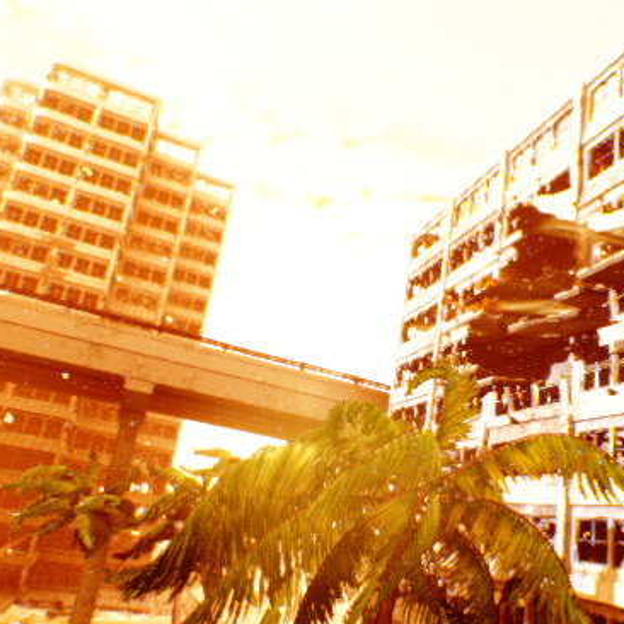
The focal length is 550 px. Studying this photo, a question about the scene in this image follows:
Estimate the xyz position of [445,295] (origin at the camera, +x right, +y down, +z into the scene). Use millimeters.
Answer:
(7730, -736, 31709)

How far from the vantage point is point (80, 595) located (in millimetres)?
30777

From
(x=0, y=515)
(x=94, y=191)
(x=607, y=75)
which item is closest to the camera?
(x=607, y=75)

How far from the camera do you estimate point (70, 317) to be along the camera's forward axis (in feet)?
105

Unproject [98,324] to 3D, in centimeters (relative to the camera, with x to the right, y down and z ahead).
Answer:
(-1253, 96, 3239)

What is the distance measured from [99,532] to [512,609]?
72.4 feet

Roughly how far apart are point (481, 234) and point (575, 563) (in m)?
17.7

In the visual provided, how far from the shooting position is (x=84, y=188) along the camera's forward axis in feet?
174

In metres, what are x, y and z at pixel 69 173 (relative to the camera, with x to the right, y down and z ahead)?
(-24.02, -13.27, 56.77)

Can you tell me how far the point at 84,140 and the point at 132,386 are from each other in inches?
1273

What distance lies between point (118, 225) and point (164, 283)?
7.73m

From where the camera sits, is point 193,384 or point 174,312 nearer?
point 193,384

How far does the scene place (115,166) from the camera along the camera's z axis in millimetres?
54804

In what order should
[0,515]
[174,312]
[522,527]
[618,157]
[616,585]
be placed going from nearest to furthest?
[522,527]
[616,585]
[618,157]
[0,515]
[174,312]

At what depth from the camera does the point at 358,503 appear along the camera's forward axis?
808cm

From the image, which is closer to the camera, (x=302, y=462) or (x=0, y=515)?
(x=302, y=462)

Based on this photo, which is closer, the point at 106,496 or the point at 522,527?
the point at 522,527

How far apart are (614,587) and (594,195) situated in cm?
1467

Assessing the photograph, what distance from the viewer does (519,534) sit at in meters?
7.86

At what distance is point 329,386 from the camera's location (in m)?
36.0

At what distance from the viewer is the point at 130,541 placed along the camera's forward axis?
70696 millimetres

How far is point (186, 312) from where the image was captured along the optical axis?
62931mm

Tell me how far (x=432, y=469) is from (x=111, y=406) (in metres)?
50.5
